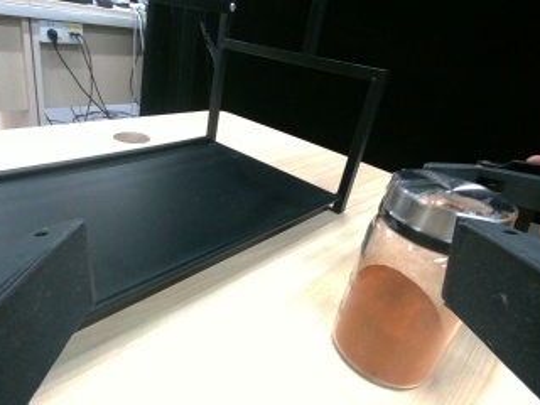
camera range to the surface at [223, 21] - 0.421 metres.
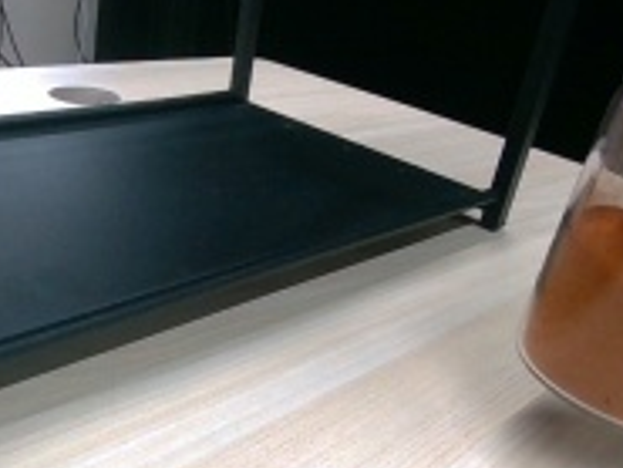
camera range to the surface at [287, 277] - 0.310 metres.
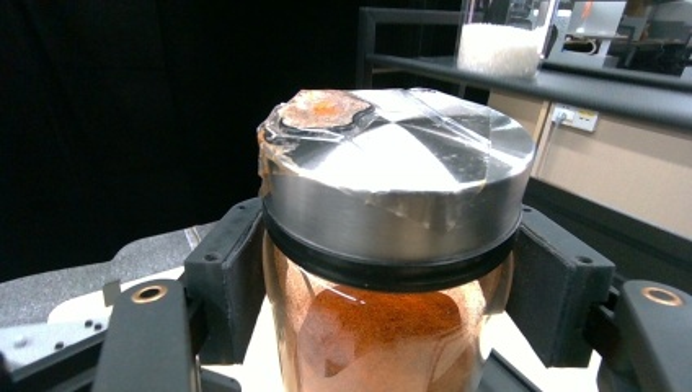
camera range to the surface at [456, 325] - 0.070 metres.
